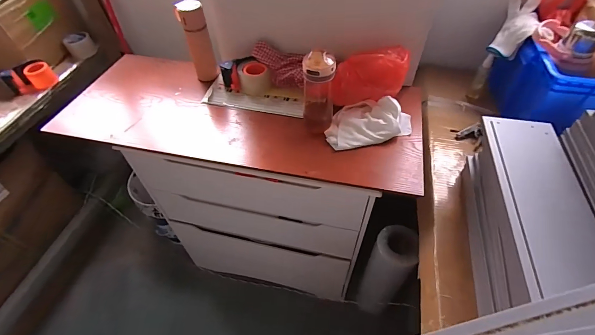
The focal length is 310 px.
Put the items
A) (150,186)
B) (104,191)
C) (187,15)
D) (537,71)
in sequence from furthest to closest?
(104,191) → (150,186) → (187,15) → (537,71)

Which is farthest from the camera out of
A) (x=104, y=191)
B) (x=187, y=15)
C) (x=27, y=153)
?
(x=104, y=191)

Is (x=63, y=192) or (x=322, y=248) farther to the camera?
(x=63, y=192)

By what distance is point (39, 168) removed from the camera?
1085mm

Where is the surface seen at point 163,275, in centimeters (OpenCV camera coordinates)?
(-59.6, 48.1, 137.2)

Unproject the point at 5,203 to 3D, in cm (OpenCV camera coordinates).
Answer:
(-95.0, 11.8, 100.4)

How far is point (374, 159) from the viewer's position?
75.7 centimetres

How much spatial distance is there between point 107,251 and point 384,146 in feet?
4.74

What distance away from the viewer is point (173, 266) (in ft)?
4.60

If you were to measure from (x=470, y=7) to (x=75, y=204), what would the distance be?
5.765ft

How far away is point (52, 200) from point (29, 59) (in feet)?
1.71

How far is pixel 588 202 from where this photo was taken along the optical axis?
512 mm

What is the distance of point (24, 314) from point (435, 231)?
154.2 cm

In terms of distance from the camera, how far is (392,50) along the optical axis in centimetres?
78.9

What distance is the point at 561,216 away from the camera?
19.40 inches

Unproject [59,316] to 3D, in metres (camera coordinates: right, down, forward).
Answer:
(-1.041, 0.651, 1.348)

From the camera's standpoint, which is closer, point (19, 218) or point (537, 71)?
point (537, 71)

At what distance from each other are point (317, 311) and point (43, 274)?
1.16m

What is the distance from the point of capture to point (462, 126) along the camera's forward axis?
2.818ft

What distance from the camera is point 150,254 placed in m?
1.40

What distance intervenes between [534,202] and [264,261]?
1.16 meters

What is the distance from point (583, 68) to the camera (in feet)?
2.27

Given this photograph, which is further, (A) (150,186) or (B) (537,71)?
(A) (150,186)
